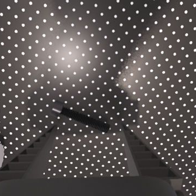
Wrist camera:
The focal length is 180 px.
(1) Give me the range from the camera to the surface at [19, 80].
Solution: Approx. 16.9cm.
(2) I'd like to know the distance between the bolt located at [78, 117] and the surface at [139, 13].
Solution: Approx. 10.6cm.
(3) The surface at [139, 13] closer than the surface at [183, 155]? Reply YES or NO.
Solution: YES.
